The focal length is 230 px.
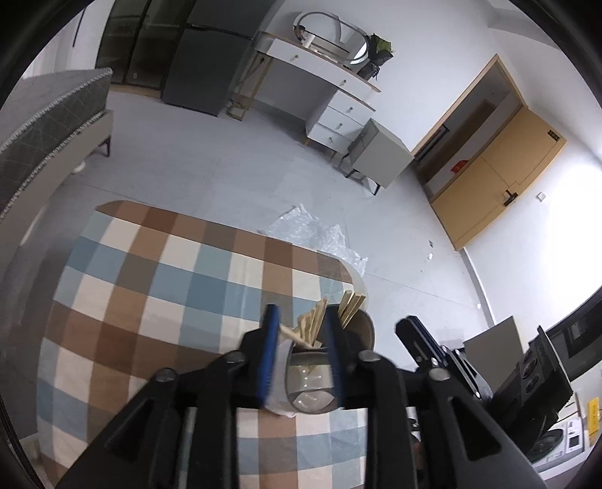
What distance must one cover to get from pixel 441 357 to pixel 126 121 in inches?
66.33

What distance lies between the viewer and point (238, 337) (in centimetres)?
34.2

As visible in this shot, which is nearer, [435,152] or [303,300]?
[303,300]

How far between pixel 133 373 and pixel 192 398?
273 millimetres

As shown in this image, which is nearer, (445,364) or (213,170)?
(445,364)

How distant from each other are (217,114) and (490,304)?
10.286 ft

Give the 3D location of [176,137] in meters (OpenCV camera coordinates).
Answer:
(-0.710, -0.688, 1.069)

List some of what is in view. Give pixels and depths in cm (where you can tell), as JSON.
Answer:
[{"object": "wall", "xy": [556, 210]}, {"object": "checked tablecloth", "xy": [158, 285], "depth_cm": 31.8}]

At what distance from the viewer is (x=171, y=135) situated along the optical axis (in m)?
1.058

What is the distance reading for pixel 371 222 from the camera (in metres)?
1.518

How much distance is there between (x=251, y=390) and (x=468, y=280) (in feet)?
8.934

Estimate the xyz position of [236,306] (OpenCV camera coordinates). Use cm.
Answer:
(-10.6, 8.2, 36.9)

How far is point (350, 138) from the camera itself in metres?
1.645

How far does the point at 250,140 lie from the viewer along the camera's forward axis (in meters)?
1.400

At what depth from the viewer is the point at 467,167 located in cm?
221.6

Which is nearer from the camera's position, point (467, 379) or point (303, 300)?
point (467, 379)

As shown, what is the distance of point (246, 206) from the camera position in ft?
3.376

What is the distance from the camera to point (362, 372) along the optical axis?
8.0 centimetres
